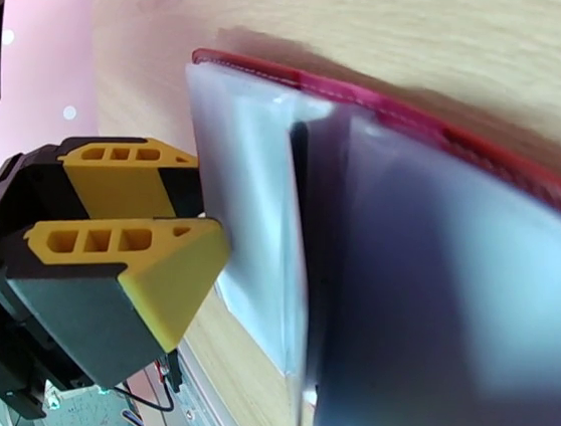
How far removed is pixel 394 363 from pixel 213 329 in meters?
0.159

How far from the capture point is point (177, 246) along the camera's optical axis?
0.119 m

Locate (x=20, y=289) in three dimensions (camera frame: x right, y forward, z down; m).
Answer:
(-0.073, 0.100, 0.020)

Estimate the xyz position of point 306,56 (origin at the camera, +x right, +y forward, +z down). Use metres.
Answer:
(0.006, 0.098, -0.038)

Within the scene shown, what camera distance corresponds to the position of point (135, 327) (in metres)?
0.116

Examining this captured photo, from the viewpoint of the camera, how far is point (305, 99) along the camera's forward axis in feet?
0.285

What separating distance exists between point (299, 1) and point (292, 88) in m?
0.025

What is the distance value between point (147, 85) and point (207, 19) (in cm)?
11.8

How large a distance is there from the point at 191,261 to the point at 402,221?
7.2 cm

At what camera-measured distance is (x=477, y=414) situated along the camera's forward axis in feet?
0.207

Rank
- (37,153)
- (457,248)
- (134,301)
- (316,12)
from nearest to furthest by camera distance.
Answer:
(457,248) < (316,12) < (134,301) < (37,153)

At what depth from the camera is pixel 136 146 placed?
0.164 meters

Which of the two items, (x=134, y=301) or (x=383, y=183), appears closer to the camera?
(x=383, y=183)

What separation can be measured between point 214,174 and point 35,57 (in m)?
0.571

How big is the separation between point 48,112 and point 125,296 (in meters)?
0.593

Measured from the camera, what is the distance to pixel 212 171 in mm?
137

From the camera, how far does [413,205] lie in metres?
0.069

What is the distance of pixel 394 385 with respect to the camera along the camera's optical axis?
0.084 meters

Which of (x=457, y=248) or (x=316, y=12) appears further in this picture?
(x=316, y=12)

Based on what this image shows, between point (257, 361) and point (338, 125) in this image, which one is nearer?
point (338, 125)

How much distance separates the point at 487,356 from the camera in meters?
0.060

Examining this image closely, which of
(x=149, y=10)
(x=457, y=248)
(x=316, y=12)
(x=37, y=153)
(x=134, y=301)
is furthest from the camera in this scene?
(x=149, y=10)

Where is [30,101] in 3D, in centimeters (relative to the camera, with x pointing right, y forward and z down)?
(-38.9, 55.2, -17.9)
